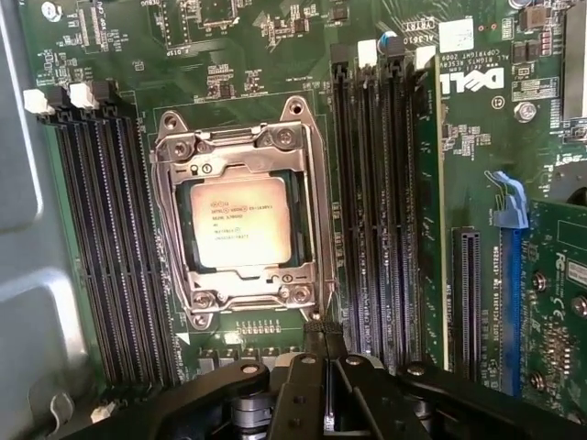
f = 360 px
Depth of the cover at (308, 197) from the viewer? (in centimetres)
Roughly 15.6 cm from the viewpoint.
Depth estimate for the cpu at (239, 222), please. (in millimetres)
Roughly 157 mm.
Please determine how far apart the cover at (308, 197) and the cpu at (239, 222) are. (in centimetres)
Approximately 3.2 cm.
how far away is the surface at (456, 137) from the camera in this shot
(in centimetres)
The camera is 15.1 cm from the surface at (456, 137).
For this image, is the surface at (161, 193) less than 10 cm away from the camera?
No
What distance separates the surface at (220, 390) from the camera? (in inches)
Maybe 3.9 in.
